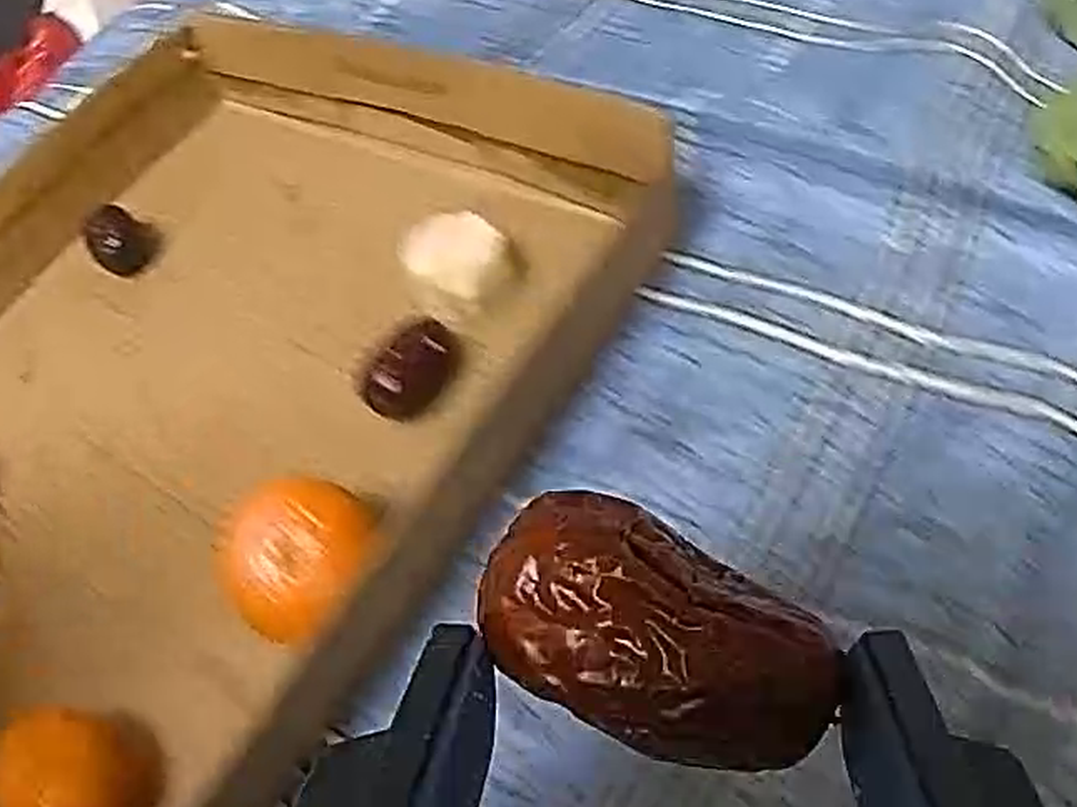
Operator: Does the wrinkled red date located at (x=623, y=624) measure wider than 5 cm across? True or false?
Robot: false
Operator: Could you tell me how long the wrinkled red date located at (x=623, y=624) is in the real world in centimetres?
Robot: 4.4
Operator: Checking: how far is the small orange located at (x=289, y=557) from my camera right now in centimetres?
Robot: 19.8
